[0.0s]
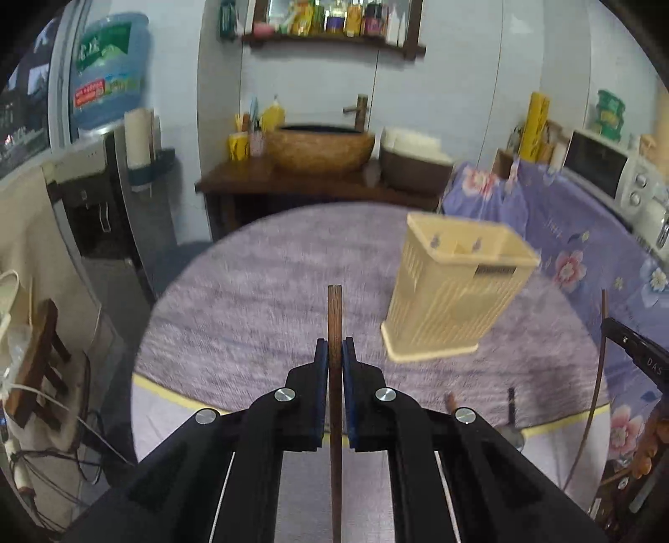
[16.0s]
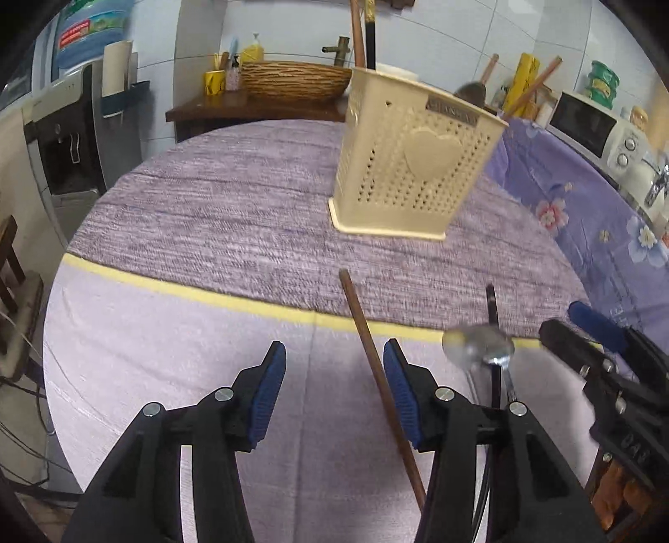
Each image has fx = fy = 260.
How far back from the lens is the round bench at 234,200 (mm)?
258 millimeters.
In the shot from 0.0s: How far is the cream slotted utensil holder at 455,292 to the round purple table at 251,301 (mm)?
260 millimeters.
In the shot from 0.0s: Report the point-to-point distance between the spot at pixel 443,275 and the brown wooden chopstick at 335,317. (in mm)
122 millimeters.
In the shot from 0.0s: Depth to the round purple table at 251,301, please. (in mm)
343 millimeters.
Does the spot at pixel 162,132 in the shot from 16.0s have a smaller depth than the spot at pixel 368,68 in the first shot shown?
Yep.
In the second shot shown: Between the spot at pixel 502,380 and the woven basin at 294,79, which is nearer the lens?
The spot at pixel 502,380.
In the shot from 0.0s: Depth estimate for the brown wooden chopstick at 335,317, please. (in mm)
120 millimeters.
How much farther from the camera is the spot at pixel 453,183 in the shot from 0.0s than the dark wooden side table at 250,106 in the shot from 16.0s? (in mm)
157 millimeters.
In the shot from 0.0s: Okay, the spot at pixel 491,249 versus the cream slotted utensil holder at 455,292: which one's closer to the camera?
The cream slotted utensil holder at 455,292.
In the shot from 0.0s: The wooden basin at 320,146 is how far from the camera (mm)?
684 millimeters.
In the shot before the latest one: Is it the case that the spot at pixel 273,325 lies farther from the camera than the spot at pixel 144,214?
Nope.
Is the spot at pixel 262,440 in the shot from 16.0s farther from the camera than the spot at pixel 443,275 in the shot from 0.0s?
Nope.
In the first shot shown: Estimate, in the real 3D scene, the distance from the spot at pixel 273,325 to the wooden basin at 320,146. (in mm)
584 millimeters.
